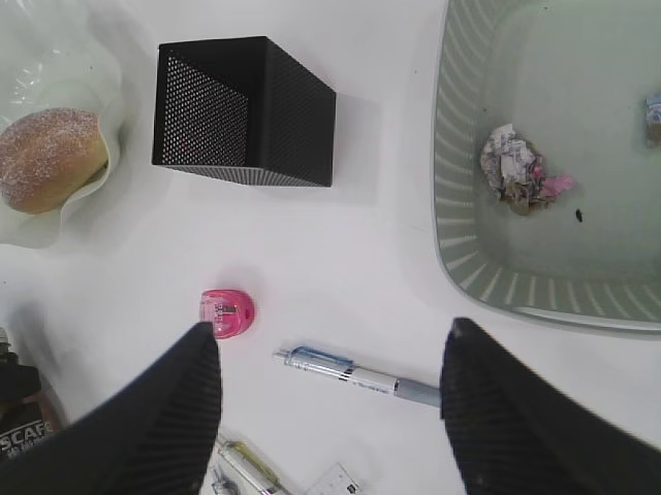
pixel 573,140 depth estimate (millimeters) = 320
camera depth of pixel 490,455 (millimeters) = 90
Euclidean distance pixel 548,321 to pixel 490,455 (millimeters) = 156
pixel 538,275 camera range (millimeters) = 321
farther of pixel 548,321 and pixel 159,301 = pixel 159,301
distance from camera to pixel 377,230 (millimeters) = 364
pixel 243,321 z distance from camera (millimeters) = 385
Euclidean pixel 573,140–pixel 377,230 (millimeters) = 139
